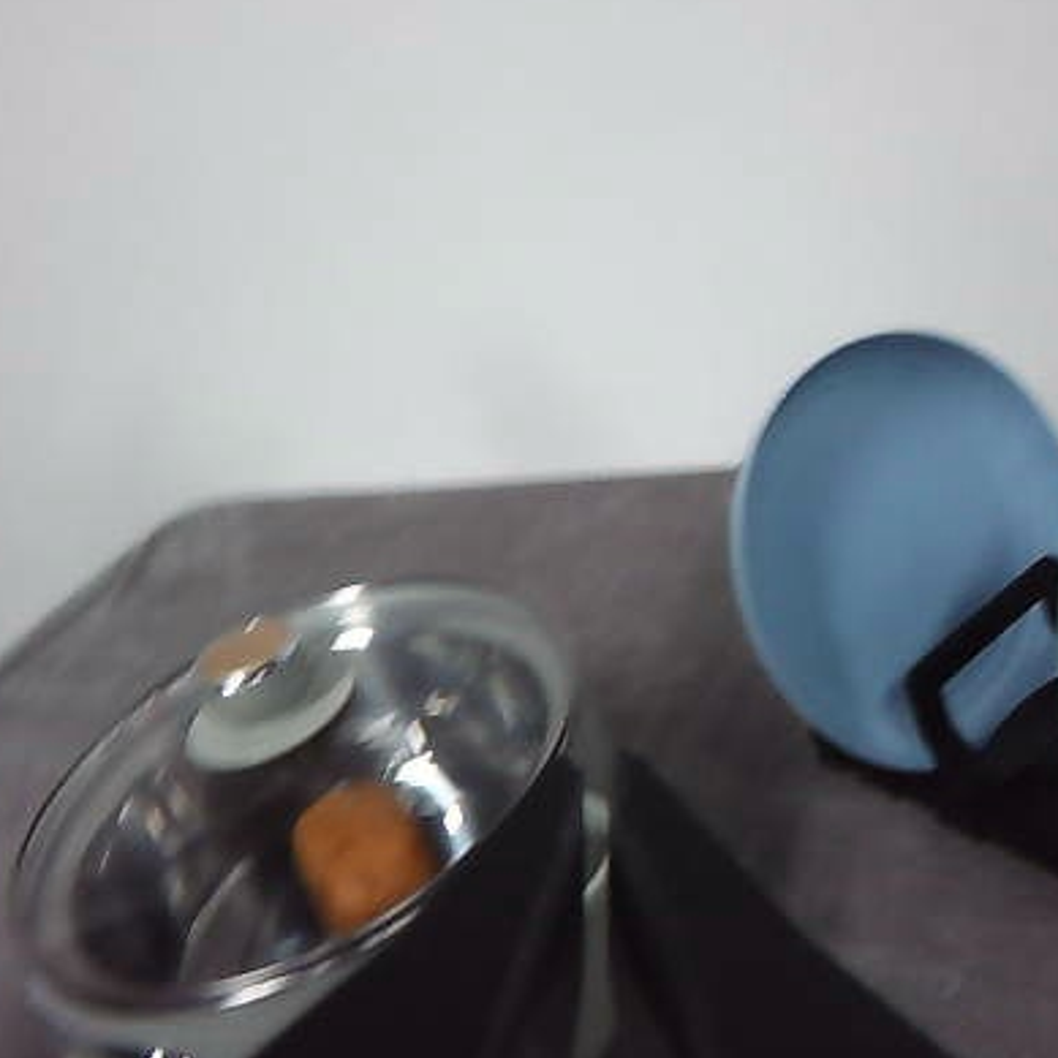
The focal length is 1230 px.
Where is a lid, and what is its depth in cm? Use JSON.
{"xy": [161, 896], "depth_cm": 53.4}
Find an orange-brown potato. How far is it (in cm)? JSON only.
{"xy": [360, 849], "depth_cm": 50.7}
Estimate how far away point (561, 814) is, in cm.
9.8
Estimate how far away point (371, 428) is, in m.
1.04
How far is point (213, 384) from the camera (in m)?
1.09
